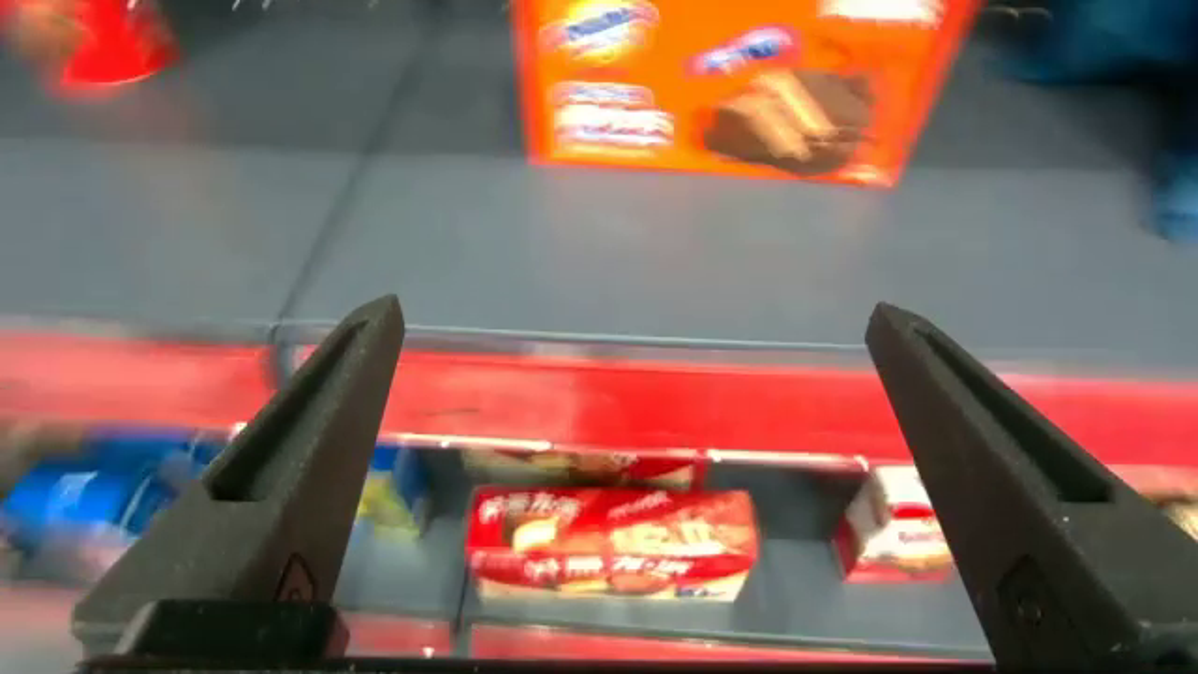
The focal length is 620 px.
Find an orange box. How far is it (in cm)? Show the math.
Pixel: (762, 90)
Opposite edges: (523, 92), (936, 92)
Apparent size = 936 - 523 = 413 px
Actual size ~ 18.1 cm
Depth = focal length * actual size / apparent size = 620 * 18.1 / 413 = 27.2 cm
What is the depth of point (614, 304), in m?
0.250
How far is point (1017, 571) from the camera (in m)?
0.079
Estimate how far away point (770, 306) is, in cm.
24.8
